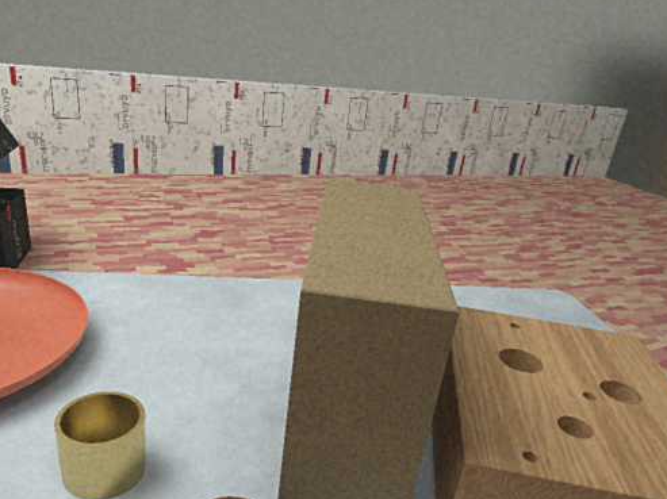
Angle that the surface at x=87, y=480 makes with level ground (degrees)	89
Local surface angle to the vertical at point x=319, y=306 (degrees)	0
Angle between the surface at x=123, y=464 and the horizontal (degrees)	89
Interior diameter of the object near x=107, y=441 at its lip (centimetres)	4.0
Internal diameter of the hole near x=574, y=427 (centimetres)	1.8
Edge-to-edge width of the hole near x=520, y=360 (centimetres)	2.7
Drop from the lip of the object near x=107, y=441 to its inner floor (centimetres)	3.4
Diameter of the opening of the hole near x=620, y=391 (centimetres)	2.3
